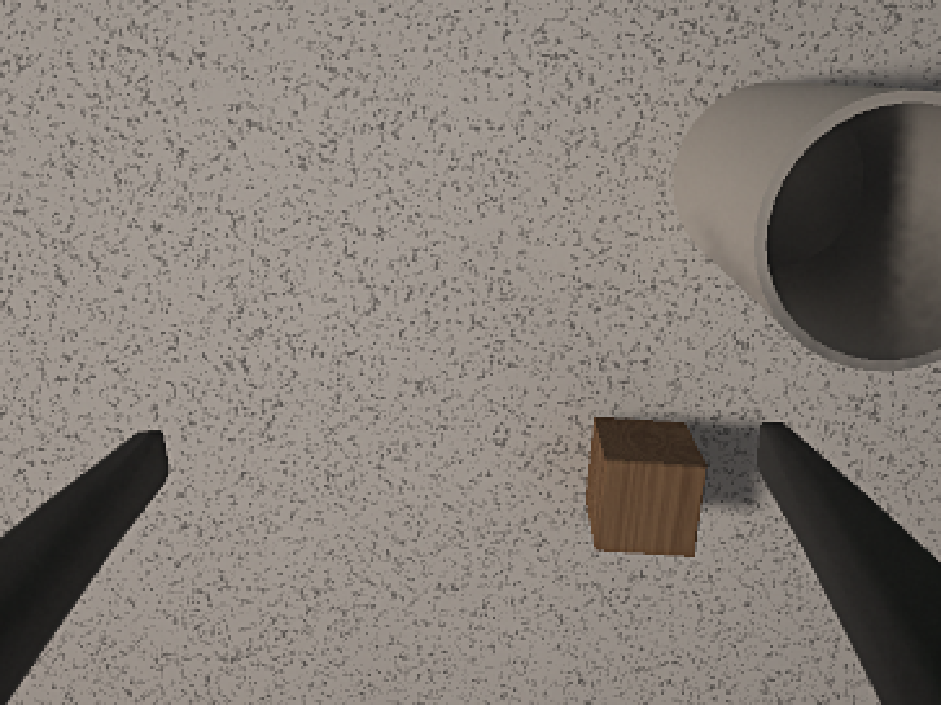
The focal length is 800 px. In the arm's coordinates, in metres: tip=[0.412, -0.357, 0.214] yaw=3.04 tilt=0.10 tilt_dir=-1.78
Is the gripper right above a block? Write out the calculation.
Block: pixel (644, 488)
Spot straight below the gripper: (484, 237)
Error right in the image ≈ 0.055 m
Error up in the image ≈ -0.084 m
Image right, in the arm's axes = (cos(yaw), sin(yaw)) = (cos(3.04), sin(3.04)) = (-0.995, 0.101)
Image up, in the arm's axes = (-sin(yaw), cos(yaw)) = (-0.101, -0.995)
Move = error right · image right + error up · image up = 0.055 · (-0.995, 0.101) + (-0.084) · (-0.101, -0.995) = (-0.046, 0.089) m
Target = tip + move = (0.412, -0.357) + (-0.046, 0.089) = (0.366, -0.268) m
Distance to move = √((-0.046)² + 0.089²) = 0.100 m
Lined up (within 0.02 m)? 0.100 ≥ 0.02, so no
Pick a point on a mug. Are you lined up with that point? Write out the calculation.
Mug: pixel (869, 213)
Spot straight below the gripper: (484, 237)
Error right in the image ≈ 0.137 m
Error up in the image ≈ 0.010 m
Image right, in the arm's axes = (cos(yaw), sin(yaw)) = (cos(3.04), sin(3.04)) = (-0.995, 0.101)
Image up, in the arm's axes = (-sin(yaw), cos(yaw)) = (-0.101, -0.995)
Move = error right · image right + error up · image up = 0.137 · (-0.995, 0.101) + 0.010 · (-0.101, -0.995) = (-0.137, 0.004) m
Target = tip + move = (0.412, -0.357) + (-0.137, 0.004) = (0.275, -0.353) m
Distance to move = √((-0.137)² + 0.004²) = 0.137 m
Lined up (within 0.02 m)? 0.137 ≥ 0.02, so no
